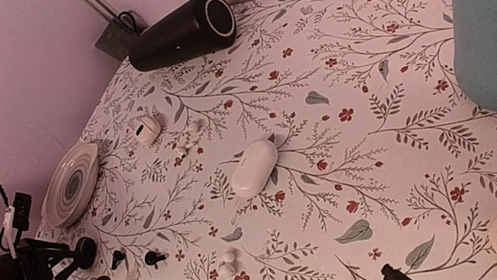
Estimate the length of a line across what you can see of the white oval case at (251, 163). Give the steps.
True size ≈ 3.9 cm
Endpoints: (239, 158), (271, 173)
Apparent size = sqrt((271 - 239)^2 + (173 - 158)^2) = 35 px
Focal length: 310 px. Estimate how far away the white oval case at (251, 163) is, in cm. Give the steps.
Distance from the camera = focal length * true size / apparent size = 310 * 3.9 / 35 = 34.5 cm
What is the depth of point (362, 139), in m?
0.291
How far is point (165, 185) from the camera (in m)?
0.418
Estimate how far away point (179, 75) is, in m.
0.536
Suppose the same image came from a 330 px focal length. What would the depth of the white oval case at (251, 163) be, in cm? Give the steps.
Distance from the camera = focal length * true size / apparent size = 330 * 3.9 / 35 = 36.8 cm
